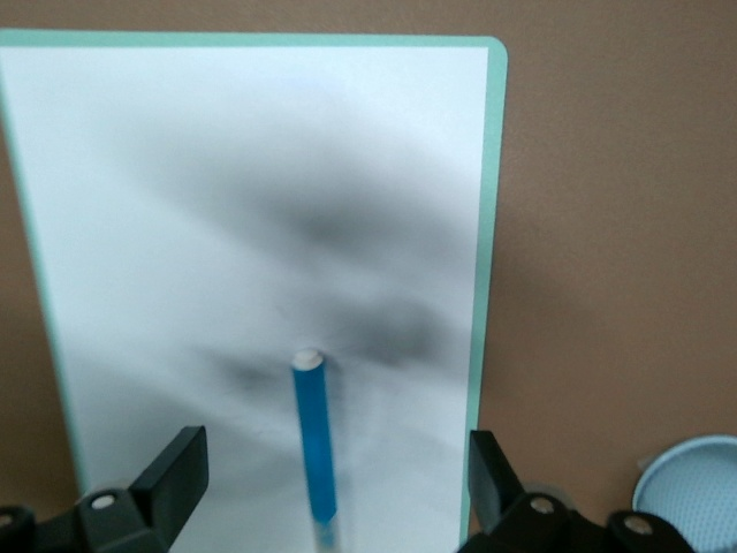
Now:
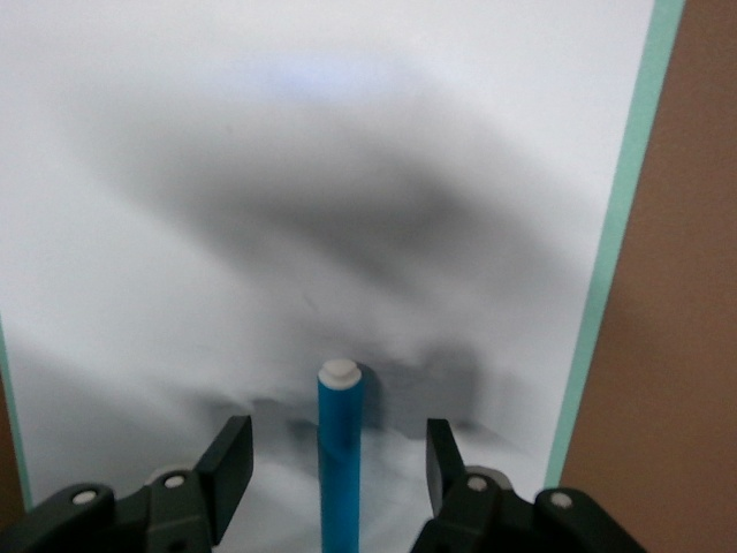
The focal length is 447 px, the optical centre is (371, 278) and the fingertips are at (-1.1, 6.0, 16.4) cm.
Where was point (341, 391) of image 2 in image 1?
[309, 371]
